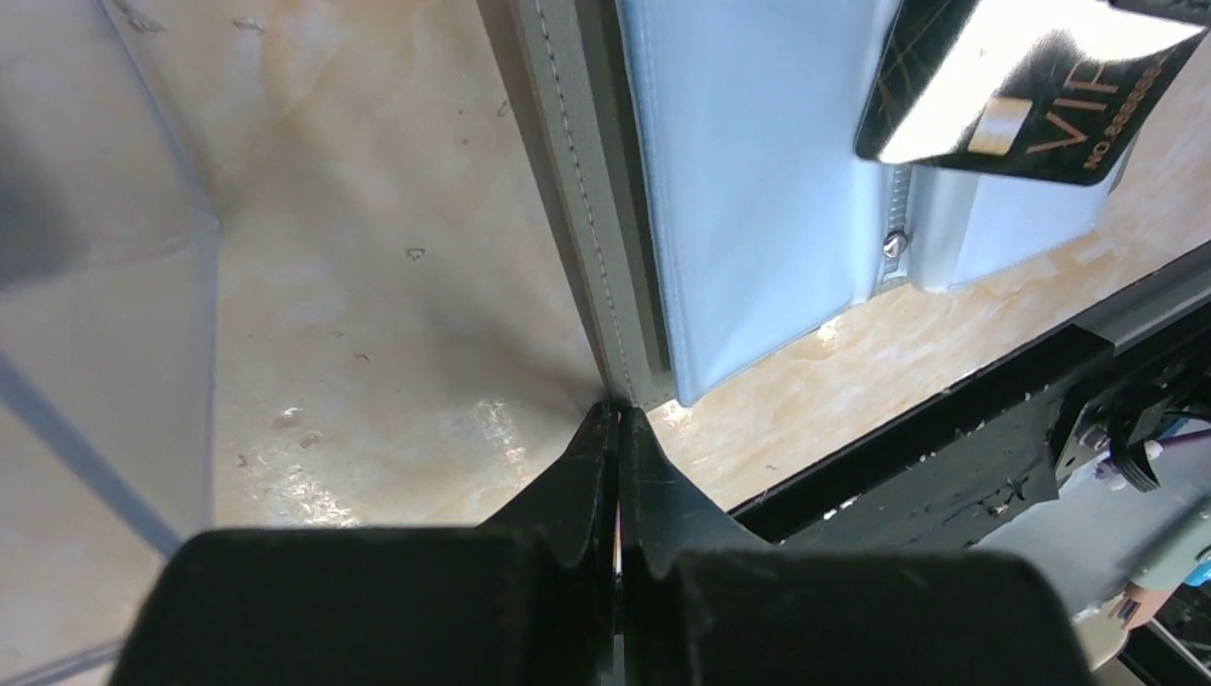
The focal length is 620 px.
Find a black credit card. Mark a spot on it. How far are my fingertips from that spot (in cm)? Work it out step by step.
Where the fingertips would meet: at (615, 423), depth ≈ 14.9 cm
Black credit card: at (1020, 86), depth ≈ 11.4 cm
Ahead = object depth - fingertip depth = 11.4 - 14.9 = -3.5 cm
Right of the fingertips ≈ 7.6 cm
Down from the fingertips ≈ -6.7 cm
Straight-line distance = sqrt(ahead^2 + right^2 + down^2) = sqrt((-3.5)^2 + 7.6^2 + (-6.7)^2) = 10.7 cm
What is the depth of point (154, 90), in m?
0.078
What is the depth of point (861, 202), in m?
0.137
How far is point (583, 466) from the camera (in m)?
0.101
